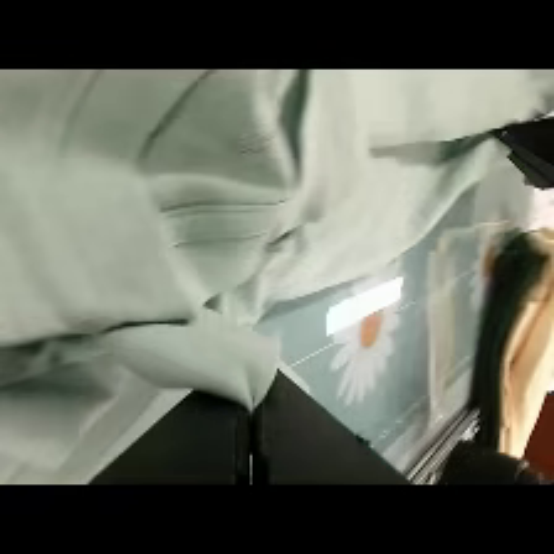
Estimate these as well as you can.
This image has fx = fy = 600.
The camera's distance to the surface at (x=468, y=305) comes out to 68 cm.
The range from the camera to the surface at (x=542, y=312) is 74 cm.
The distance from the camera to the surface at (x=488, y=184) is 65 cm.
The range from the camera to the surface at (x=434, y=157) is 47 cm.
